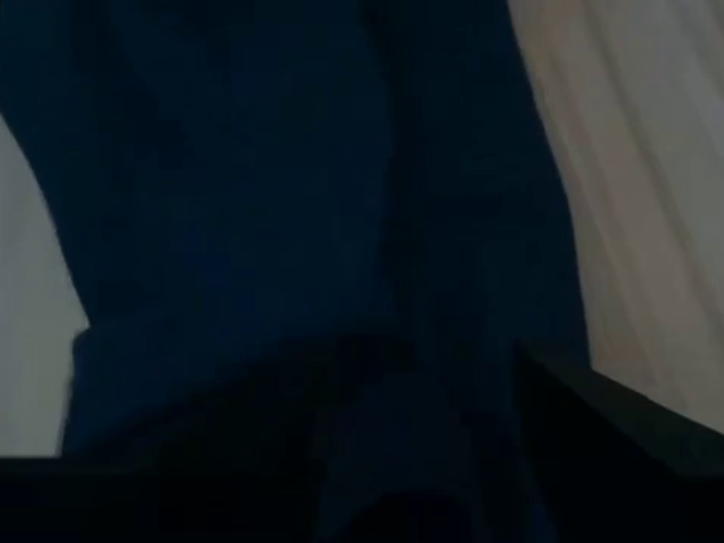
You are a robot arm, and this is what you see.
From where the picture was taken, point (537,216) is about 0.16 m away.
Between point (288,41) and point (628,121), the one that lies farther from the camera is point (288,41).
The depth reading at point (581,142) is 0.17 m.
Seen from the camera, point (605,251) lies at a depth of 0.16 m.
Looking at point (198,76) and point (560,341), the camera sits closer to point (560,341).
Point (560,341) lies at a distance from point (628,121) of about 0.08 m.
